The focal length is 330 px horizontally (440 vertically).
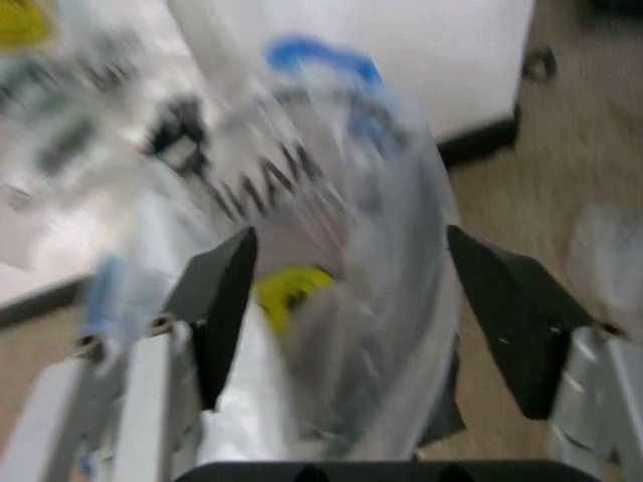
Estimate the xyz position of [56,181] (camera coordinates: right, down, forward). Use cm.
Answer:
(-32.9, -5.9, 40.9)

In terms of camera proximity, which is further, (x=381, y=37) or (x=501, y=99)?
(x=501, y=99)

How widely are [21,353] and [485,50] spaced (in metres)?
0.83

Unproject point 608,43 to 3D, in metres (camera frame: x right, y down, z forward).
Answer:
(0.453, -0.234, 0.504)

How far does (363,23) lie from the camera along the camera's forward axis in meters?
0.37

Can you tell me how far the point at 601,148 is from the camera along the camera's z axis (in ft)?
1.46

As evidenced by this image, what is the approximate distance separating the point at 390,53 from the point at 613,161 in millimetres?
324

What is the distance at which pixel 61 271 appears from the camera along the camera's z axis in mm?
568

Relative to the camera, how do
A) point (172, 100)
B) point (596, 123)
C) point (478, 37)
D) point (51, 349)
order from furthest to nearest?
point (51, 349) → point (596, 123) → point (478, 37) → point (172, 100)

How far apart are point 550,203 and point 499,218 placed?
66 mm

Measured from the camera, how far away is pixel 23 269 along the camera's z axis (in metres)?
0.55

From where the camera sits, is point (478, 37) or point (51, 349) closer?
point (478, 37)

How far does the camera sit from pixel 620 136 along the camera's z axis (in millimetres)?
444

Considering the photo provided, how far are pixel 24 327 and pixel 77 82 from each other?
0.46 m

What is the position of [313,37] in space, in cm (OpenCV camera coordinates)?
(-0.4, -17.7, 37.2)

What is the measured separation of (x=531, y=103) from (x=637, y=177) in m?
0.15

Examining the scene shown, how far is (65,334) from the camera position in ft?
1.86

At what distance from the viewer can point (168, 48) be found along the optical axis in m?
0.29

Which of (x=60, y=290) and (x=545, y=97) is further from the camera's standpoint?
(x=60, y=290)

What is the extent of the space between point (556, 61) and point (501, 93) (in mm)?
142

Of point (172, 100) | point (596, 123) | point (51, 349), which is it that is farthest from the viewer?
point (51, 349)

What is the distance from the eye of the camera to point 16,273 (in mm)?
560

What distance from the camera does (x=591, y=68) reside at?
0.49 meters
